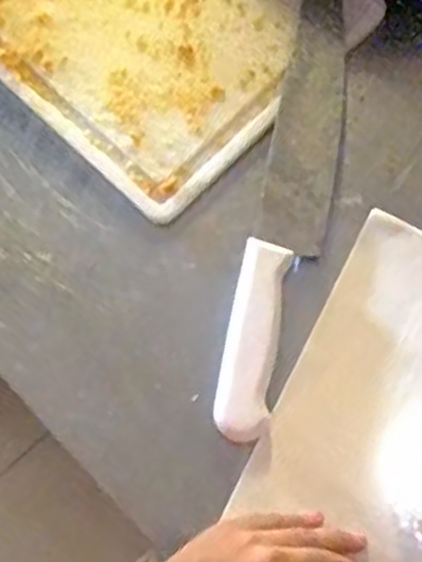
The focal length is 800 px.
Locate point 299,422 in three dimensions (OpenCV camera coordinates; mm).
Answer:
(58, 92, 518)

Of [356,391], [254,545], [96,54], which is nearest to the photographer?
[254,545]

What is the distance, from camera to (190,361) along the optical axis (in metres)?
0.535

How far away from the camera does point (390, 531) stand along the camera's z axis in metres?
0.496

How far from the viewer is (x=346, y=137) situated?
0.565 meters

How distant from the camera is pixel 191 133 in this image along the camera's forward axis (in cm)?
56.4

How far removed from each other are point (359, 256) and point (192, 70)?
181 millimetres

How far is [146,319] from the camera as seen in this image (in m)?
0.545

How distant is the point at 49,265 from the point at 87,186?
6.1 centimetres

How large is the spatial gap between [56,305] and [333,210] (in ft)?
0.656

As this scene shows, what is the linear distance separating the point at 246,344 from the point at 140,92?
199mm

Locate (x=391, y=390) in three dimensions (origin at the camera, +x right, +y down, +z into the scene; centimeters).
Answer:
(11.9, 7.2, 51.8)

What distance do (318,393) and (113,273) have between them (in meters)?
0.161

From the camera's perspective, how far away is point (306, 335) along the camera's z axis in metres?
0.539

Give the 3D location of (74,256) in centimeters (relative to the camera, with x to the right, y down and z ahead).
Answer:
(-9.3, -1.7, 55.7)

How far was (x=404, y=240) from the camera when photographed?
538mm

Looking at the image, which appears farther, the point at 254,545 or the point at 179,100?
the point at 179,100

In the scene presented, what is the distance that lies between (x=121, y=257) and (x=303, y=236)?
0.415 ft

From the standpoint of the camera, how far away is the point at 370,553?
49.3 centimetres

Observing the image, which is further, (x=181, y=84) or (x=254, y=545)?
(x=181, y=84)

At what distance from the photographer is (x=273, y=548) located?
43.7 centimetres

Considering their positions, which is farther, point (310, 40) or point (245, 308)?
point (310, 40)

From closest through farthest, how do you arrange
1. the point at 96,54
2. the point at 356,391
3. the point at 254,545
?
the point at 254,545 → the point at 356,391 → the point at 96,54
